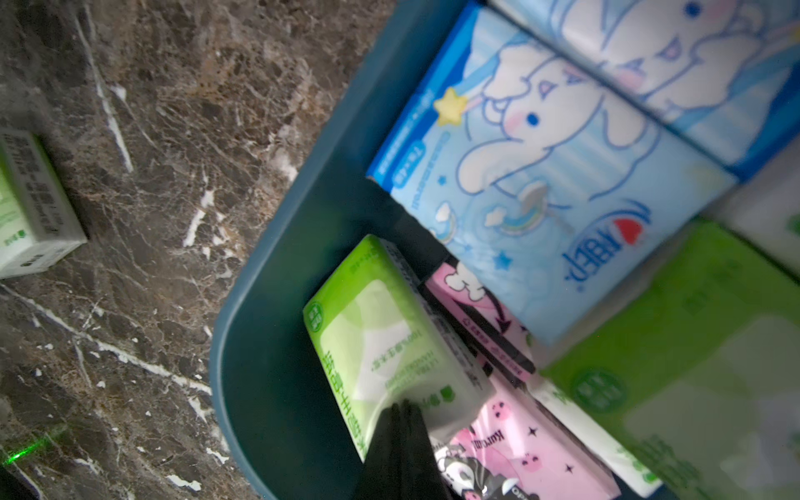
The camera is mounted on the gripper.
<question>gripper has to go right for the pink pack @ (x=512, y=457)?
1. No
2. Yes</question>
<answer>2.</answer>
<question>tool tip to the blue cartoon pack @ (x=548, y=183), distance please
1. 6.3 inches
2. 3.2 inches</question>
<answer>2.</answer>
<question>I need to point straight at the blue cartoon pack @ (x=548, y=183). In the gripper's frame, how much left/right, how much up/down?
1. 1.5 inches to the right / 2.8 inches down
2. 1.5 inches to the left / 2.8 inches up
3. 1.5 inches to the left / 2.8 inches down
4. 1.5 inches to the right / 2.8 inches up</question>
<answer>4.</answer>
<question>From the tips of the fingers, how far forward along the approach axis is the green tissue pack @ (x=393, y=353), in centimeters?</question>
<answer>1.1 centimeters.</answer>
